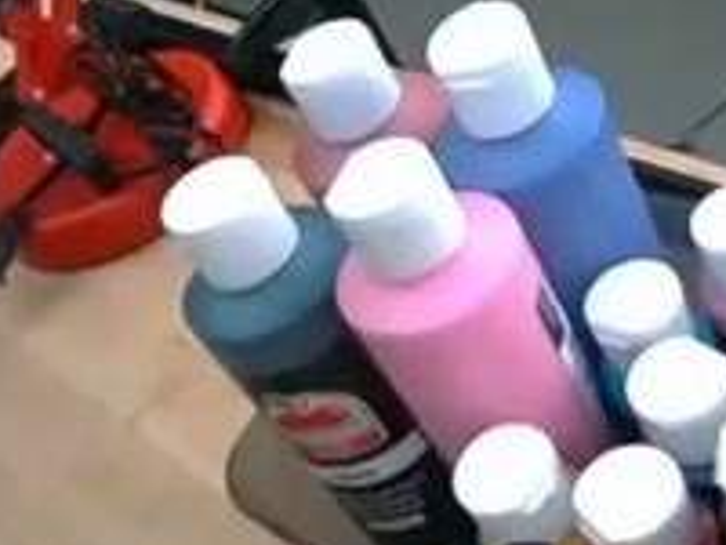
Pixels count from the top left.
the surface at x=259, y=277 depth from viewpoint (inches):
12
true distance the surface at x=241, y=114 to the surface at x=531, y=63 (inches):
15
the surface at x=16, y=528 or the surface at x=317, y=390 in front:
surface at x=317, y=390
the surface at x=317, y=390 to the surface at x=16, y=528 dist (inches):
10
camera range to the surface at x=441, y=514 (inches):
14
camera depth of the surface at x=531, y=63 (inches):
12
